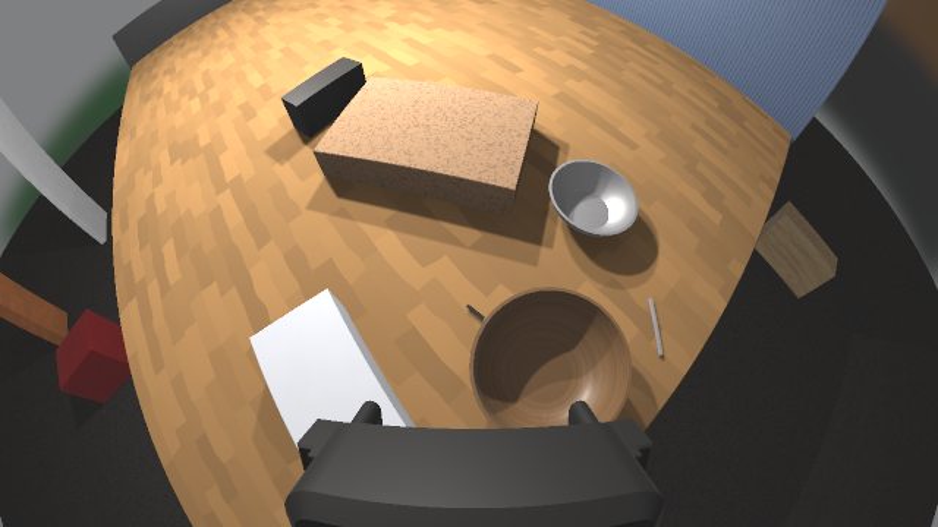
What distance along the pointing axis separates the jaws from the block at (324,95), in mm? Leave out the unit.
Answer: 278
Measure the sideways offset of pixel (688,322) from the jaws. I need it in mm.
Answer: right 228
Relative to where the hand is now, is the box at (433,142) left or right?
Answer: left
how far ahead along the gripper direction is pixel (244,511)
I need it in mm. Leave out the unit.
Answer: 61
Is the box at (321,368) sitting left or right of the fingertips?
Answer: left
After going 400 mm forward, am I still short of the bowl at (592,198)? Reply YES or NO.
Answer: NO
